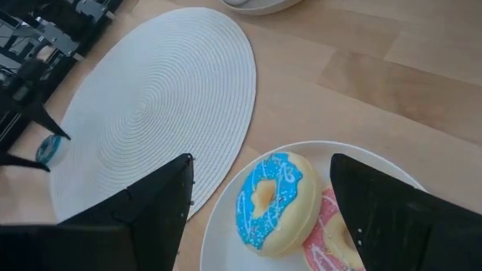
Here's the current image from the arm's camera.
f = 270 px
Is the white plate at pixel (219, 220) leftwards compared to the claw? yes
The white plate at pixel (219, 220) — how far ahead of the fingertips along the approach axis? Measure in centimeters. 11.3cm.
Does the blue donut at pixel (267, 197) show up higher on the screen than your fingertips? No.
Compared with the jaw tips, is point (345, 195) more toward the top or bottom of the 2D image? Bottom.
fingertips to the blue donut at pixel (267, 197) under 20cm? yes
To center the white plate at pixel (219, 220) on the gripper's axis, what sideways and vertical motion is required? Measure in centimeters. 3.4cm to the left, 12.5cm down.
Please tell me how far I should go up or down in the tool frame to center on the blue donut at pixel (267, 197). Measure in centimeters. 8.1cm down.
